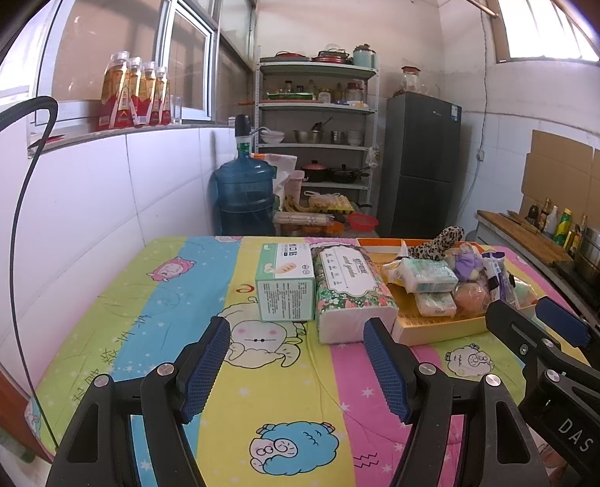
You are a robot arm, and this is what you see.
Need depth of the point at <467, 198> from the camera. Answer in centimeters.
approx. 180.2 cm
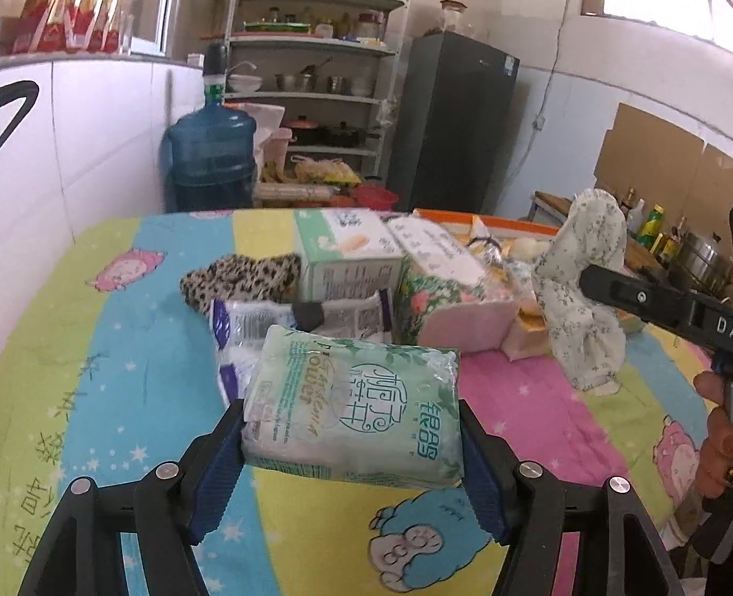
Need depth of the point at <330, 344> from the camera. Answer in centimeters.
approx. 11.4 cm
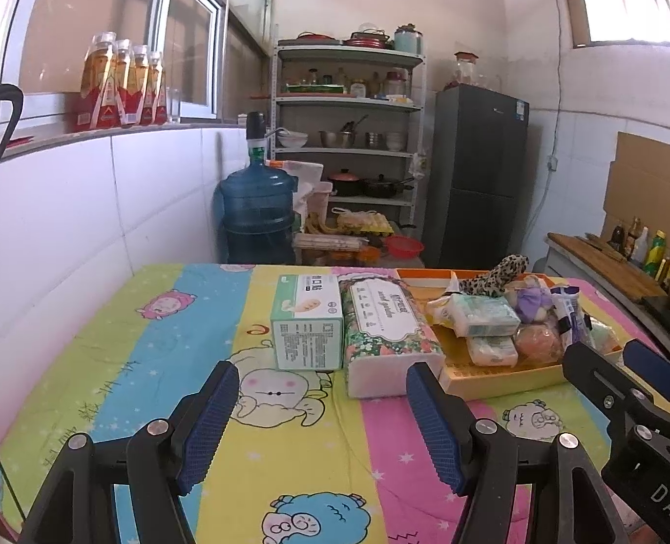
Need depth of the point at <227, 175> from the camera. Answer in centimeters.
approx. 107.4 cm
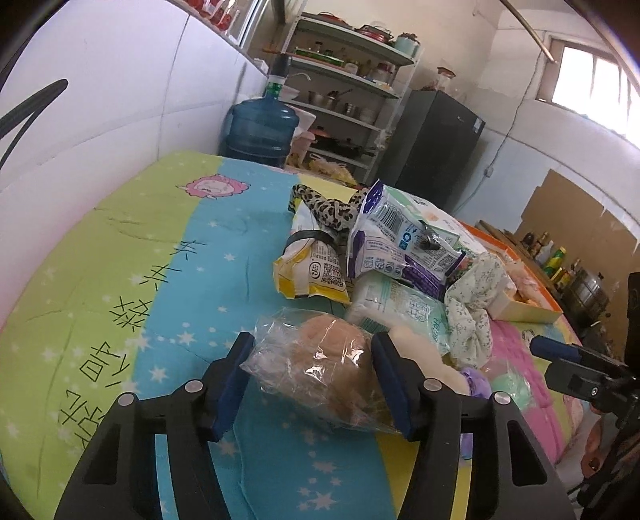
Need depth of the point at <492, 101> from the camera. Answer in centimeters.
approx. 147.5 cm
